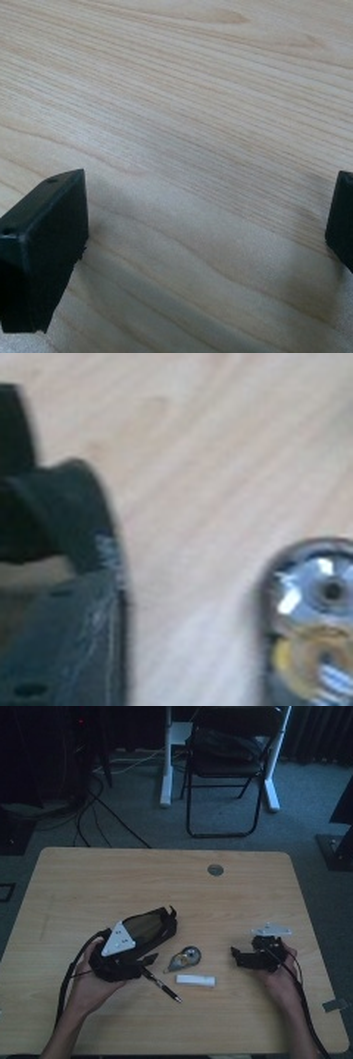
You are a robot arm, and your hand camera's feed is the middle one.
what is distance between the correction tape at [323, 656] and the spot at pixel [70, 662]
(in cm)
16 cm
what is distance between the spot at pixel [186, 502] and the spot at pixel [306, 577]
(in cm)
7 cm
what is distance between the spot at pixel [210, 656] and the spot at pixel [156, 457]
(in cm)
11 cm
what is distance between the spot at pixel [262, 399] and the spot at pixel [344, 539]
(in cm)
11 cm
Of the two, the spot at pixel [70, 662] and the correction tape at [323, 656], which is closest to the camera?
the spot at pixel [70, 662]
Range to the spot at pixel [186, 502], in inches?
12 in
